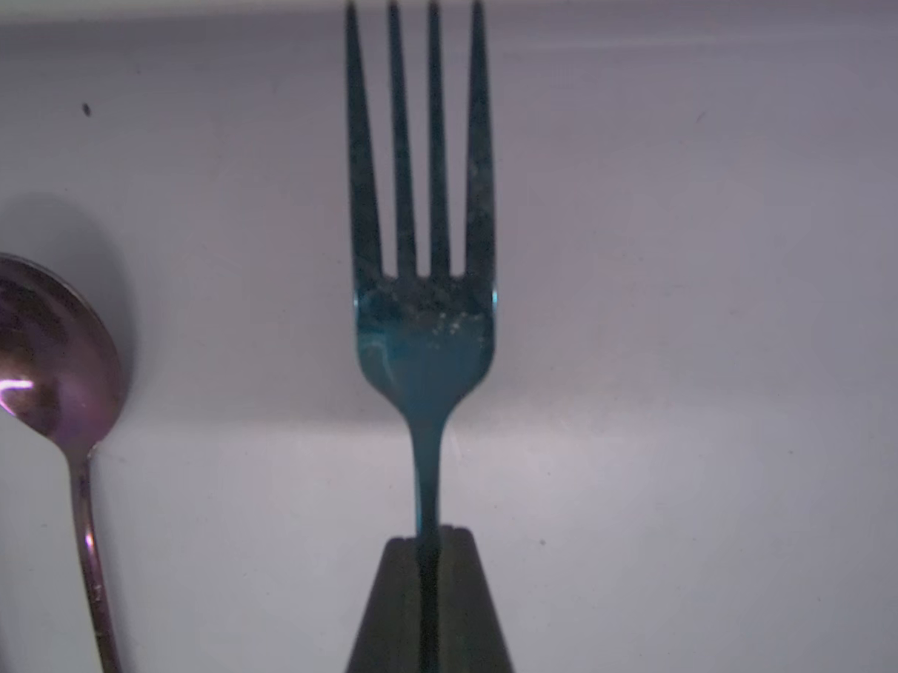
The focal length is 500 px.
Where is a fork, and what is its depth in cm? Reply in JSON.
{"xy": [421, 318], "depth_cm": 8.5}
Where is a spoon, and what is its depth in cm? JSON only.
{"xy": [31, 340], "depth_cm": 11.8}
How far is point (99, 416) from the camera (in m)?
0.13
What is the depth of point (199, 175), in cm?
12.3
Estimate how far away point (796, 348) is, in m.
0.13
